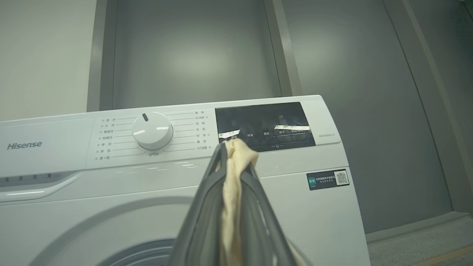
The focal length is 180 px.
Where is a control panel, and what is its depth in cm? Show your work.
Location: (258, 125)
Edges: (218, 131), (308, 124)
Apparent size = √((308 - 218)² + (131 - 124)²) = 90 px
Real size ≈ 13.5 cm
Depth = focal length × real size / apparent size = 180 × 13.5 / 90 = 27.0 cm
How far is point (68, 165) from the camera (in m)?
0.220
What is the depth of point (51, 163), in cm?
21.9
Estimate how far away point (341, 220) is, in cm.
25.2
